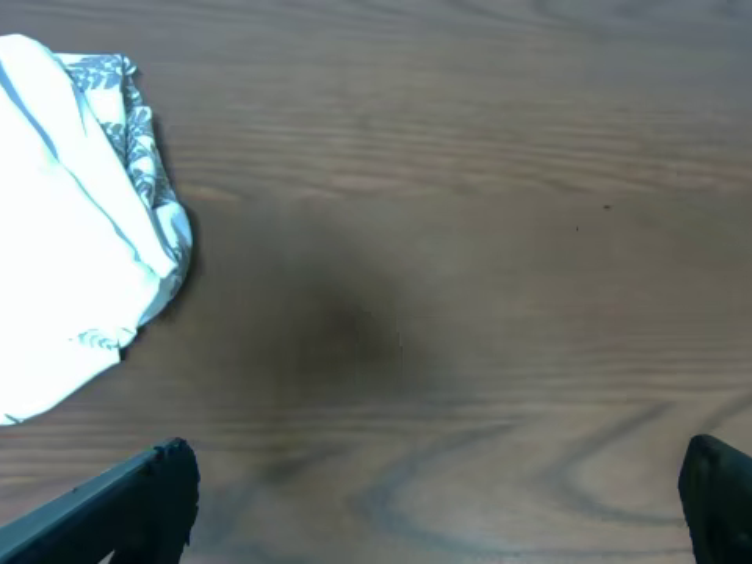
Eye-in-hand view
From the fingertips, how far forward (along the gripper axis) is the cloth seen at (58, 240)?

18.5 centimeters.

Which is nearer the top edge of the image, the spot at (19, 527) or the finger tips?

The finger tips.

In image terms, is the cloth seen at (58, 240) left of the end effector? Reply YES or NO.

YES.

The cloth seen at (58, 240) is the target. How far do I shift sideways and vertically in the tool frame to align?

Left by 20.2 centimeters and down by 2.8 centimeters.

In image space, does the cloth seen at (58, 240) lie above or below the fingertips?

Above.

